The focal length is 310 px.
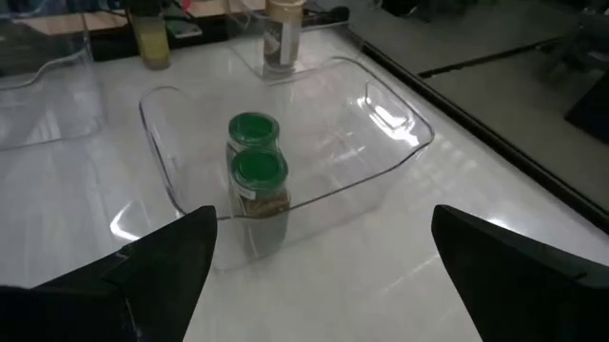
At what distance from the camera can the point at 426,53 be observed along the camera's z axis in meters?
2.563

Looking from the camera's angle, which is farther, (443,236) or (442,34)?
(442,34)

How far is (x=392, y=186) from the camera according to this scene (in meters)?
0.395

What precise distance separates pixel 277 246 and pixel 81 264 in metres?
0.179

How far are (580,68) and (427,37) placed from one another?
4.007 feet

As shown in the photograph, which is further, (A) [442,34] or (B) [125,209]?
(A) [442,34]

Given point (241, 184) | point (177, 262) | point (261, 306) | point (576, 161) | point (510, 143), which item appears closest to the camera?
point (177, 262)

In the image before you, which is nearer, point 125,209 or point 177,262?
point 177,262

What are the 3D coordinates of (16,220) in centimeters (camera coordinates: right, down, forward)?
(-27.9, 5.0, 29.9)

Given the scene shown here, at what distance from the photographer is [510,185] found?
425 millimetres

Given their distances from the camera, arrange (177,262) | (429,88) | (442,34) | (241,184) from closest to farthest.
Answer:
(177,262), (241,184), (429,88), (442,34)

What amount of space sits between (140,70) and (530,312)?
55.6 cm

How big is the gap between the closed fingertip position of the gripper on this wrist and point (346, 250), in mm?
230

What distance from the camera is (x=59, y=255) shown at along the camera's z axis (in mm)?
283

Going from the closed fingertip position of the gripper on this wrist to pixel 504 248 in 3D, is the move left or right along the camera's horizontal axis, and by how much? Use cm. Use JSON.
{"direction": "right", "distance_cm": 3.9}

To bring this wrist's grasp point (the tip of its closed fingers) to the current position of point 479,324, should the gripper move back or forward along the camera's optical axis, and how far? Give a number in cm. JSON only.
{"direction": "back", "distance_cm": 2.4}

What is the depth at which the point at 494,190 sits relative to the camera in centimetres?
41.5

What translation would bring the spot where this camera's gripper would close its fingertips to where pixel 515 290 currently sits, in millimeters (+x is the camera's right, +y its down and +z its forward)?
(39, 10, -37)

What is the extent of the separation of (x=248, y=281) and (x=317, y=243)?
0.263 ft

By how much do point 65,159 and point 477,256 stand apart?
0.424 m

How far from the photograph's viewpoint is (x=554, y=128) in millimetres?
2045

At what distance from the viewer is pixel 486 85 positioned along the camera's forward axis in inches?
92.20

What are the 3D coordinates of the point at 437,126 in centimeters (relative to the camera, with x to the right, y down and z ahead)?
(21.5, -6.9, 49.4)

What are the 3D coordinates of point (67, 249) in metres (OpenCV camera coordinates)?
(-0.221, 0.074, 0.288)

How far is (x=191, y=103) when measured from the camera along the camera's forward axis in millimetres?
452

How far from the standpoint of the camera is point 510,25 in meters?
3.262

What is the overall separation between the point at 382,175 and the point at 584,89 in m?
3.066
